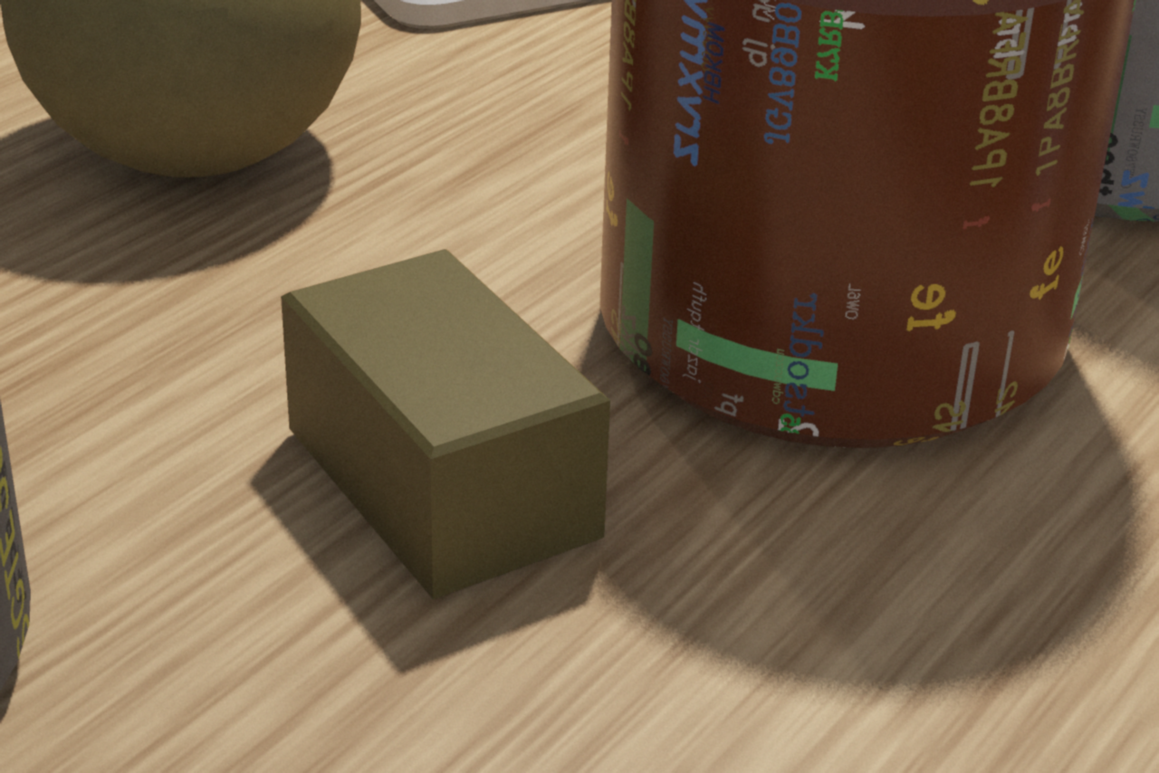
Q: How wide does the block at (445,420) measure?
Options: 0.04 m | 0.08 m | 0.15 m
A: 0.04 m
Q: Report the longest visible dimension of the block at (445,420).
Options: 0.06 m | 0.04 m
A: 0.06 m
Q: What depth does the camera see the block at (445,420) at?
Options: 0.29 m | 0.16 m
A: 0.29 m
